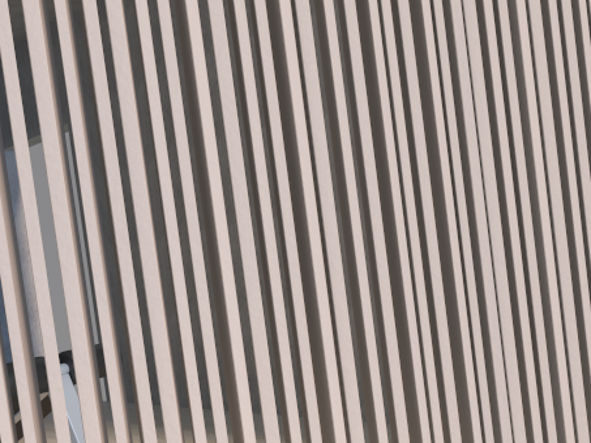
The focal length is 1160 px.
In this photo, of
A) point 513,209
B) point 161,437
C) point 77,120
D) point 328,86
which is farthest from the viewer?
point 161,437

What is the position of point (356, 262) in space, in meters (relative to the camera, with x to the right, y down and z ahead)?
(0.07, 0.05, 1.35)

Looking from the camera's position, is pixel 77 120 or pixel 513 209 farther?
pixel 513 209

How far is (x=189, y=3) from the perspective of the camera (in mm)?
1261

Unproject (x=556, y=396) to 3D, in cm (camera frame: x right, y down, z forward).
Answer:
(35, 24, 153)

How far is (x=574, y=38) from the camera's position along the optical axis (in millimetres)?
1585

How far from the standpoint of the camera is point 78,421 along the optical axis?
2649 mm

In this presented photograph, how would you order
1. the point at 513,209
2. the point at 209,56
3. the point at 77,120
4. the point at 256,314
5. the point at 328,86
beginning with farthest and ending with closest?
the point at 209,56
the point at 513,209
the point at 328,86
the point at 256,314
the point at 77,120

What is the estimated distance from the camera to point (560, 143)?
1.58 metres

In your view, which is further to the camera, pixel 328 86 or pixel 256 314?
pixel 328 86

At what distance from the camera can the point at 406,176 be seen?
1.40 meters

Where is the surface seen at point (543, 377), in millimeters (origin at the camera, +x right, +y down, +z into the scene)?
(328, 205, 1505)

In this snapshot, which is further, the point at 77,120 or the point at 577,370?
the point at 577,370

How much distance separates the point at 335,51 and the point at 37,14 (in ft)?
1.17

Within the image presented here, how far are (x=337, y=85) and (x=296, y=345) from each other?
31 centimetres

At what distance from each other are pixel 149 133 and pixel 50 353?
6.49 m

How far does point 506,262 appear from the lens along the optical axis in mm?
1521

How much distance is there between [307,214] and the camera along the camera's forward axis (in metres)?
1.32

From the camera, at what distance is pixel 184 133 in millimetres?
1242

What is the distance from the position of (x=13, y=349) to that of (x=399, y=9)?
24.8 inches

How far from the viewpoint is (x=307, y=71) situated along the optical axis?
134 cm

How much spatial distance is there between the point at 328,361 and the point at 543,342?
0.35 meters

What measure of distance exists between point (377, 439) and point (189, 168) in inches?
15.5
